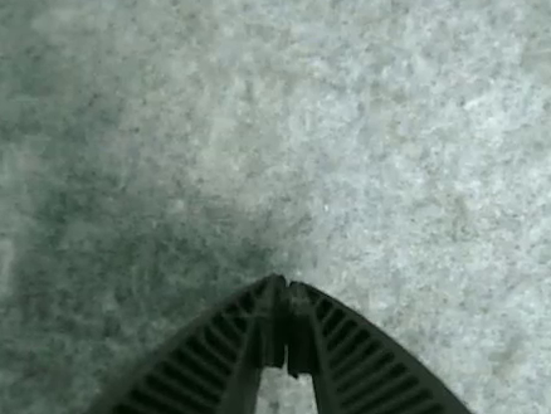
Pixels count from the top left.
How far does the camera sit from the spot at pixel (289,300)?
The spot at pixel (289,300) sits about 12 cm away.
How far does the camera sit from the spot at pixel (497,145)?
The spot at pixel (497,145) sits about 13 cm away.
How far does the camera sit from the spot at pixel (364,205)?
The spot at pixel (364,205) sits about 13 cm away.
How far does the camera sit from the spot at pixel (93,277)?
The spot at pixel (93,277) sits about 14 cm away.
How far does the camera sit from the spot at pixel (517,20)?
The spot at pixel (517,20) sits about 13 cm away.
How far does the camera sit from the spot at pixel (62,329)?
The spot at pixel (62,329) sits about 13 cm away.
